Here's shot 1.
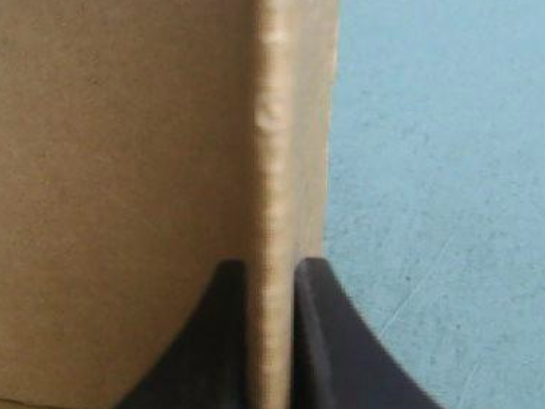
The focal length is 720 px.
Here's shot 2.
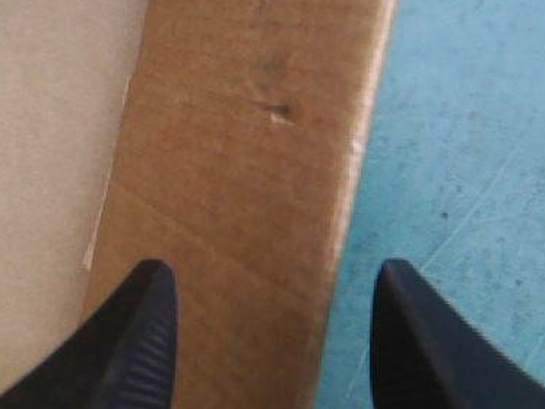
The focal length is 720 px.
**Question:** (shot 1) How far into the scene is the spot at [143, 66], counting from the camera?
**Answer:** 0.160 m

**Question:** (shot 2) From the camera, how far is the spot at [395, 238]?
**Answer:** 0.233 m

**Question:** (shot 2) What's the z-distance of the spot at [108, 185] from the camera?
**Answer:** 0.224 m

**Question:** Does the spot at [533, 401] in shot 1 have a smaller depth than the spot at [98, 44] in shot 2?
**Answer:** no

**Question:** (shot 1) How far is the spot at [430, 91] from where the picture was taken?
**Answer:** 0.373 m

